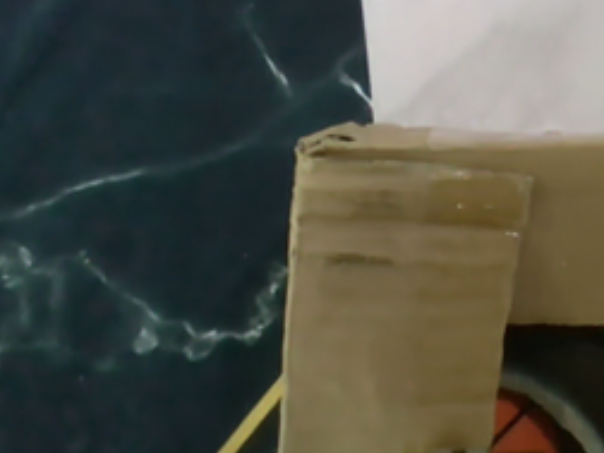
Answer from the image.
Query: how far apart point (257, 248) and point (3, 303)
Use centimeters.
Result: That's roughly 8.7 cm.
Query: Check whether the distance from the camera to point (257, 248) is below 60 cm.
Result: Yes
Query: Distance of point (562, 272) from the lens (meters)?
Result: 0.242 m, roughly.
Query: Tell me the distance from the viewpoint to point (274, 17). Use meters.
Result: It's roughly 0.383 m from the lens.
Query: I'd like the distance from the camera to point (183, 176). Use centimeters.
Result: Point (183, 176) sits about 38.9 cm away.
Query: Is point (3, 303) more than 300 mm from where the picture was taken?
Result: Yes
